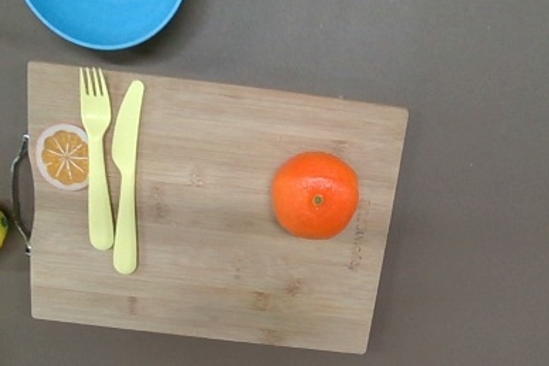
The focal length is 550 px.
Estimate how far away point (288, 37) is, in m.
0.473
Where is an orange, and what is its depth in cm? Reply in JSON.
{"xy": [314, 186], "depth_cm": 43.9}
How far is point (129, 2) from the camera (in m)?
0.452
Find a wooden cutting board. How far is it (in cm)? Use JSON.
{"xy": [222, 274], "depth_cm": 52.1}
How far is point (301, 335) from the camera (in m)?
0.541
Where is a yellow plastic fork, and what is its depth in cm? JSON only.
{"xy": [92, 87], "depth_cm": 46.7}
